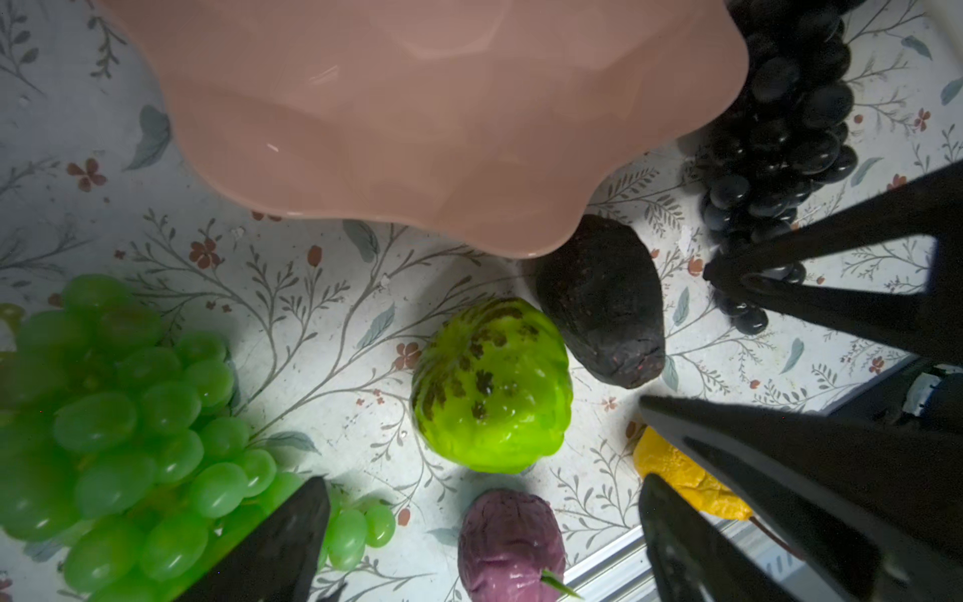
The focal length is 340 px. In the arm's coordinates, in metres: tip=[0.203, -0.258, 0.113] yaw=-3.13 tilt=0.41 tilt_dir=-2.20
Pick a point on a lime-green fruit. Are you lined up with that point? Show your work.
Lime-green fruit: at (493, 386)
Where the gripper would land: (458, 431)
Gap right in the picture ~ 0.012 m
Gap up in the picture ~ 0.017 m
Picture right, in the arm's axes = (cos(yaw), sin(yaw)) = (cos(-3.13), sin(-3.13)) = (-1.000, -0.012)
Picture up, in the arm's axes = (-sin(yaw), cos(yaw)) = (0.012, -1.000)
Move = gap right * picture right + gap up * picture up = 0.012 * (-1.000, -0.012) + 0.017 * (0.012, -1.000) = (-0.012, -0.017) m
New position = tip + move = (0.203, -0.258) + (-0.012, -0.017) = (0.191, -0.275) m
Distance to move = sqrt((-0.012)**2 + (-0.017)**2) = 0.021 m
Lined up (within 0.02 m)? 0.021 >= 0.02, so no
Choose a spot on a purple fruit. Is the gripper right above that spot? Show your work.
Purple fruit: at (511, 548)
Where the gripper would land: (458, 431)
Gap right in the picture ~ 0.029 m
Gap up in the picture ~ -0.072 m
Picture right, in the arm's axes = (cos(yaw), sin(yaw)) = (cos(-3.13), sin(-3.13)) = (-1.000, -0.012)
Picture up, in the arm's axes = (-sin(yaw), cos(yaw)) = (0.012, -1.000)
Move = gap right * picture right + gap up * picture up = 0.029 * (-1.000, -0.012) + (-0.072) * (0.012, -1.000) = (-0.030, 0.072) m
New position = tip + move = (0.203, -0.258) + (-0.030, 0.072) = (0.173, -0.186) m
Distance to move = sqrt((-0.030)**2 + 0.072**2) = 0.078 m
Lined up (within 0.02 m)? 0.078 >= 0.02, so no
